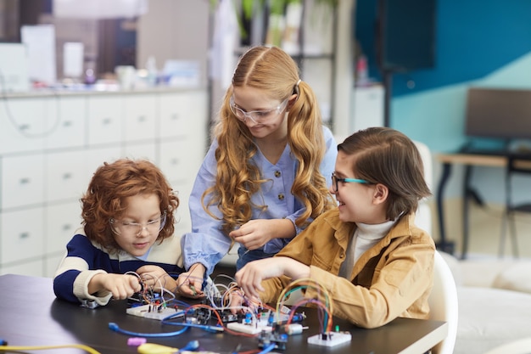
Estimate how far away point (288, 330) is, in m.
2.145
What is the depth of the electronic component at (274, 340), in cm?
205.2
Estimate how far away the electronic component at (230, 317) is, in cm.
221.1
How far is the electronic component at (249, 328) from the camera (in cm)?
214.3
